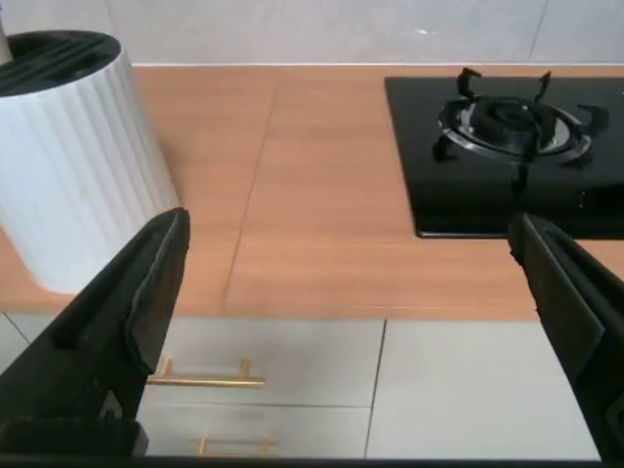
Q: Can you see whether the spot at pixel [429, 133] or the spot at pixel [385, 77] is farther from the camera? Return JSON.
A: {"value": "spot at pixel [385, 77]"}
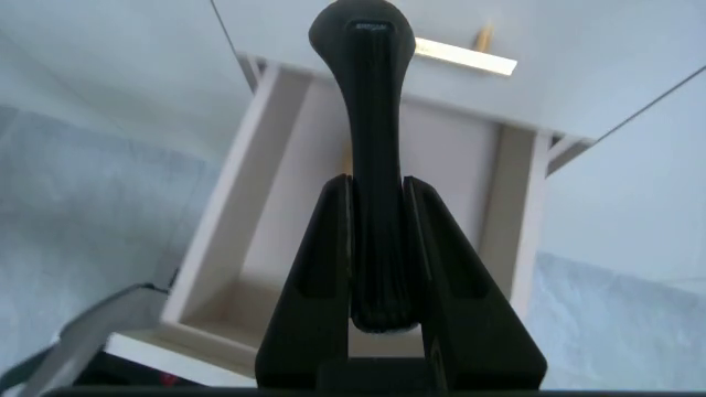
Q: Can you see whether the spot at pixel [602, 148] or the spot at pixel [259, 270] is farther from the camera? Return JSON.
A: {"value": "spot at pixel [259, 270]"}
